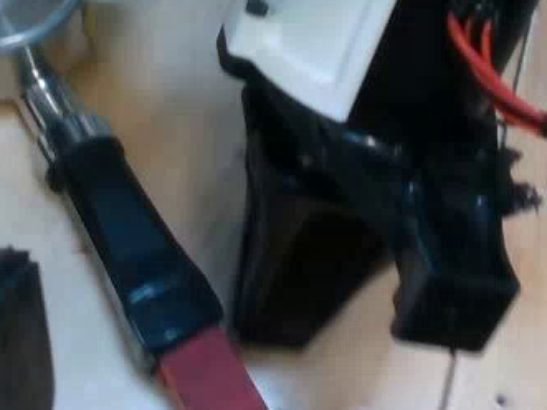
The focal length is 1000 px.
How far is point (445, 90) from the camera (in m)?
0.232
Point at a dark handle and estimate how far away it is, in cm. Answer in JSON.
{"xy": [167, 298], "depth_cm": 28.4}
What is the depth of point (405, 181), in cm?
21.9
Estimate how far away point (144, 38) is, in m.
0.359
